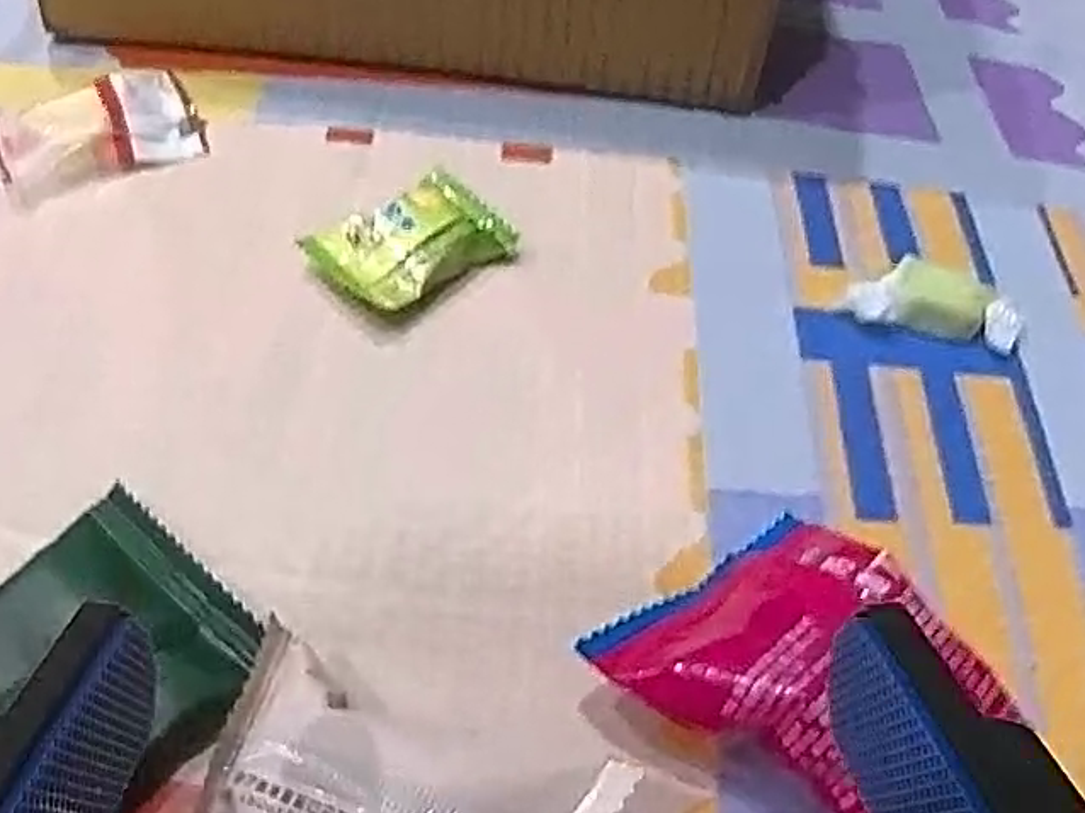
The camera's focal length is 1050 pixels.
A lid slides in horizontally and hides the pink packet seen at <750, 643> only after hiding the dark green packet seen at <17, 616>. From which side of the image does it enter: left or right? Left.
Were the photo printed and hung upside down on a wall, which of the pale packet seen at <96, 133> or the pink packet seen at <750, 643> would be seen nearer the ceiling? The pink packet.
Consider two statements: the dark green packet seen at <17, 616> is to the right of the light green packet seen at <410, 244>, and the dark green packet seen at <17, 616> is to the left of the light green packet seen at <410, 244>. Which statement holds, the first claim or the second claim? The second claim.
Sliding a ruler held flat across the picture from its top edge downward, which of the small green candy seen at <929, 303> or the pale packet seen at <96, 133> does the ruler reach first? The pale packet.
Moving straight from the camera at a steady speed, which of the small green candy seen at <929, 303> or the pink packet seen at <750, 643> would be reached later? The small green candy.
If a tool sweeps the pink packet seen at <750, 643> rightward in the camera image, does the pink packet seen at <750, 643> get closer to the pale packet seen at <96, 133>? No.
